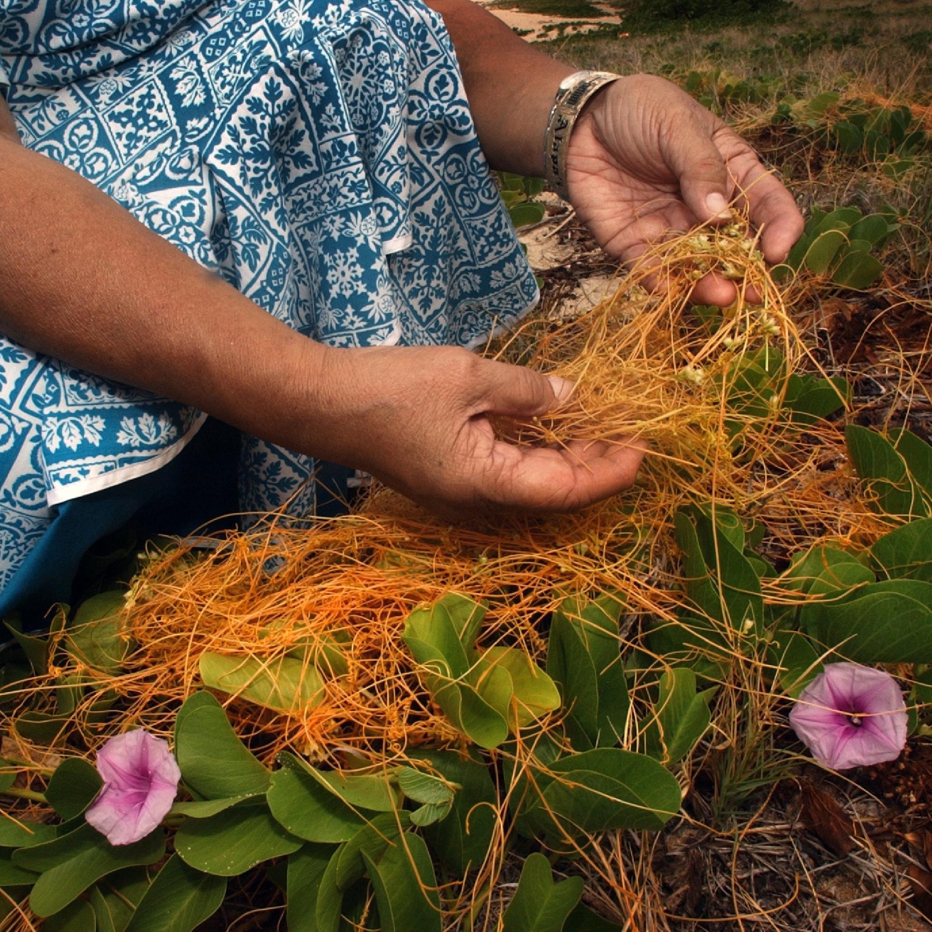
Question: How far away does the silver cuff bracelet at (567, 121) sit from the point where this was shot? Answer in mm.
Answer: 760 millimeters

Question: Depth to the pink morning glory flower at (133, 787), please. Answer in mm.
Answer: 531 millimeters

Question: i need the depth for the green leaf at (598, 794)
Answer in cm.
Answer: 50.0 centimeters

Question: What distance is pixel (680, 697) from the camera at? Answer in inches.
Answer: 20.9 inches

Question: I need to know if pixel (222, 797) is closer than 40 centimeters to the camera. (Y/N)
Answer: N

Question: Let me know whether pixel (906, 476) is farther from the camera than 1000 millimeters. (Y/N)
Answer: N

